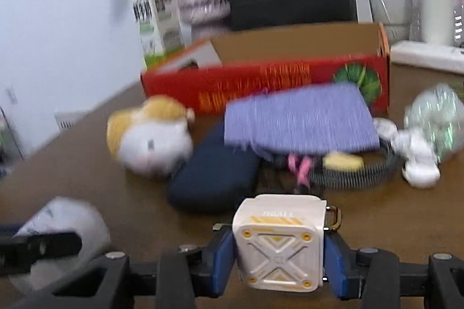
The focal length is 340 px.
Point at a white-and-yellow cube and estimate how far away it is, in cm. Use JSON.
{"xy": [278, 246], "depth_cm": 12.8}
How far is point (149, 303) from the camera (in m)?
0.193
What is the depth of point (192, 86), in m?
0.416
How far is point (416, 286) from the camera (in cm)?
8.7
